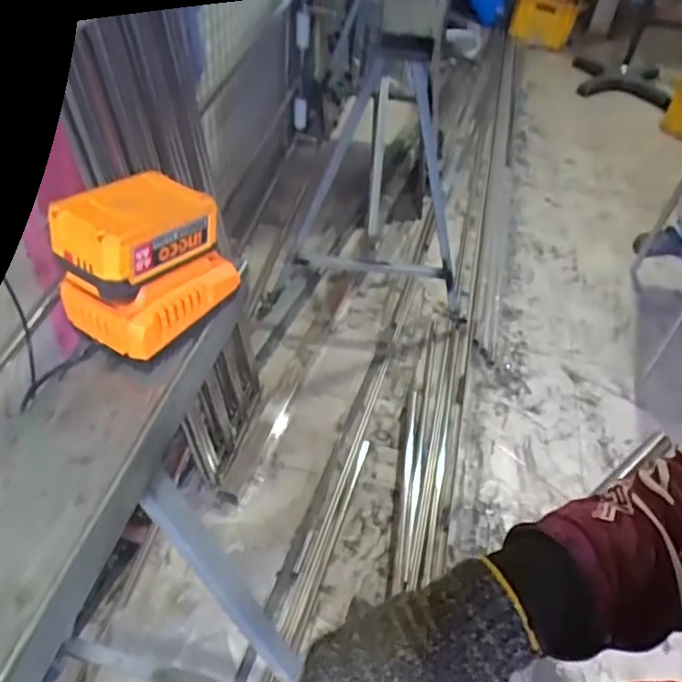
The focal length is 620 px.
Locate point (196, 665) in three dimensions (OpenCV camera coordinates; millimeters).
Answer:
(-280, 626, 1195)

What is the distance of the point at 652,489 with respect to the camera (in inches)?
13.65

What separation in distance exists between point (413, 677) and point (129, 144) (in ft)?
3.06

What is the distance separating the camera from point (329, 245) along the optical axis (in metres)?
2.27

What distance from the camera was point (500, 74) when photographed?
231.5 cm

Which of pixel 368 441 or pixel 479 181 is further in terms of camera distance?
pixel 479 181

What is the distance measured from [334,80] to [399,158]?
393mm

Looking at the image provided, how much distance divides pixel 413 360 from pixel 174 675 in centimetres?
105.0

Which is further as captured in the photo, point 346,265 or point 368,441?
point 346,265

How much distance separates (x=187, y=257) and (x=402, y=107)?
176.9cm

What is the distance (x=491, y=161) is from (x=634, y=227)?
0.70 meters

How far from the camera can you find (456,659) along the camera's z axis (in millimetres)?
280

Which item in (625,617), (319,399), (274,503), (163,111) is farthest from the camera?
(319,399)

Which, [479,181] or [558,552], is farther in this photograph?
[479,181]

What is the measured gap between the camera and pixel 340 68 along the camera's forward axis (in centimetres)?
231.1

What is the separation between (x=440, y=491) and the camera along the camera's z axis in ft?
4.90

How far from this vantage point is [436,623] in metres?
0.29

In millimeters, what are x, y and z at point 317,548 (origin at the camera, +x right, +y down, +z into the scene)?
(-52, 459, 1373)

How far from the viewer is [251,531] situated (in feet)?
4.53

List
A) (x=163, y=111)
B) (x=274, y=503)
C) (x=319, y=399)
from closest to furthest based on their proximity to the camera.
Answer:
(x=163, y=111)
(x=274, y=503)
(x=319, y=399)

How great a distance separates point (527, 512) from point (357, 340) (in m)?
0.69

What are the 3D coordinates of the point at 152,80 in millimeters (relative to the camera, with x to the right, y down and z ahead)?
(-305, -421, 1001)

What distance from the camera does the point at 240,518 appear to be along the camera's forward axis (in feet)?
4.58
